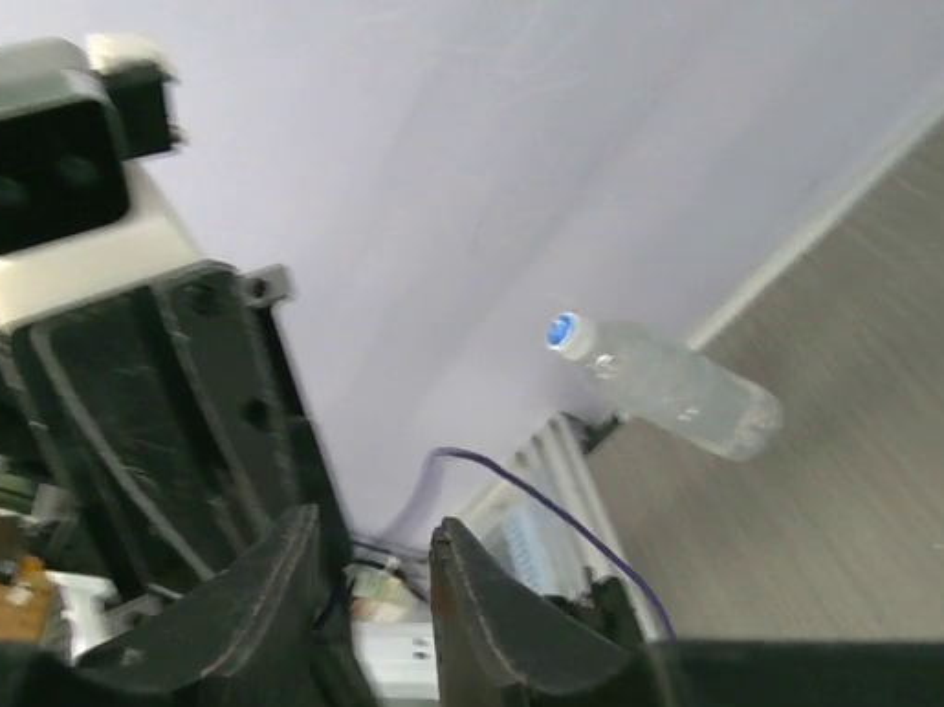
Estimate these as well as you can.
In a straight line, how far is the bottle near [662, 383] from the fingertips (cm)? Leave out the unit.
43.7
